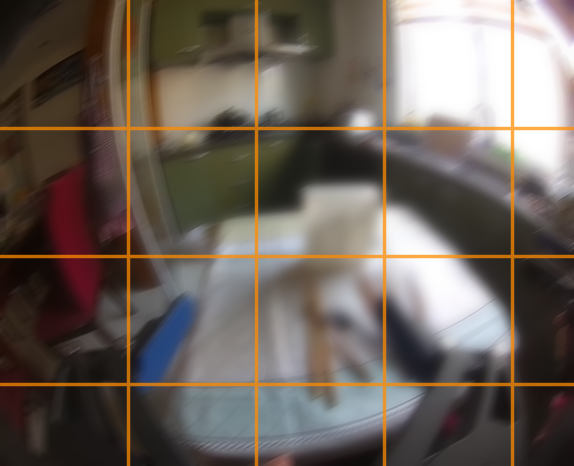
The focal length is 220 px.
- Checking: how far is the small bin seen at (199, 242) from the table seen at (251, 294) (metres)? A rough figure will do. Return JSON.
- {"estimate_m": 1.3}
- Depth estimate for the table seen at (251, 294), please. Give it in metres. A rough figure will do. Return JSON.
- {"estimate_m": 0.4}
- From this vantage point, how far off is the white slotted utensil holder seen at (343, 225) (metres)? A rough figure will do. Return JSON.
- {"estimate_m": 0.4}
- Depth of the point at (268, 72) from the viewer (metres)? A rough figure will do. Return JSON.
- {"estimate_m": 1.9}
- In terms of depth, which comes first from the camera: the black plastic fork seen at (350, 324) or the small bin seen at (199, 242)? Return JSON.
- {"estimate": "black plastic fork"}
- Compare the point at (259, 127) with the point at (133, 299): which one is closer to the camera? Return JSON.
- {"estimate": "point at (133, 299)"}
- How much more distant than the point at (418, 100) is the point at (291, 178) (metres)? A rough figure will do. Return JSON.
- {"estimate_m": 0.7}
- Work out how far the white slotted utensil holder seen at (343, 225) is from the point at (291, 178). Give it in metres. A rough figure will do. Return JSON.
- {"estimate_m": 1.7}
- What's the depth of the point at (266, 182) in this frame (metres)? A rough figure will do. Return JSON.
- {"estimate_m": 1.9}
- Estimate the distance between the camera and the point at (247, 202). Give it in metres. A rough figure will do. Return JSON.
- {"estimate_m": 2.0}
